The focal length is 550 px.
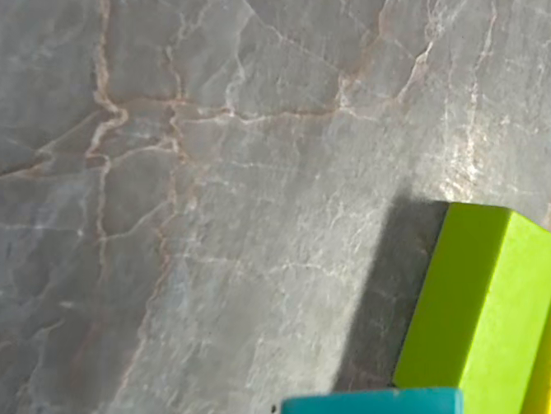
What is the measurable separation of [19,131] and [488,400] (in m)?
0.143

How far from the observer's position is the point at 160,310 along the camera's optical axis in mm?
156

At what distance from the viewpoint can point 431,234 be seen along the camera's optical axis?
186 millimetres

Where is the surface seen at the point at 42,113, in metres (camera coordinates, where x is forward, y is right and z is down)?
(0.142, -0.055, -0.022)

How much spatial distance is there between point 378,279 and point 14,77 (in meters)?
0.115

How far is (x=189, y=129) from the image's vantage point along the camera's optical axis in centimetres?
15.5

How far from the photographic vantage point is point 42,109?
0.142 m

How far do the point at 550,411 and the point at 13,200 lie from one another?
6.43 inches

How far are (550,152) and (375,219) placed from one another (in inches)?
3.29

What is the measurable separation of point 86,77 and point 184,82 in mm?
24

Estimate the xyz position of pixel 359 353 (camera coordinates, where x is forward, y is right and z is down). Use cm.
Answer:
(17.9, 2.8, 4.3)

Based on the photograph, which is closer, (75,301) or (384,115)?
(75,301)

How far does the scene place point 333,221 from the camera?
6.78 inches

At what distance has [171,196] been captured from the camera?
0.155 metres

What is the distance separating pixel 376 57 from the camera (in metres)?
0.174

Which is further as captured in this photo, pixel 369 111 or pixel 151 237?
pixel 369 111

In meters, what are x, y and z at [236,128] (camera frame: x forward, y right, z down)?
(0.159, -0.010, -0.021)

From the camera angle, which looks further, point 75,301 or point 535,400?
point 535,400

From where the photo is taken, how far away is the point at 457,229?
7.01 inches

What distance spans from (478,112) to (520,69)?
26 mm

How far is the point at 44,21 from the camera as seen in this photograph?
0.141 meters
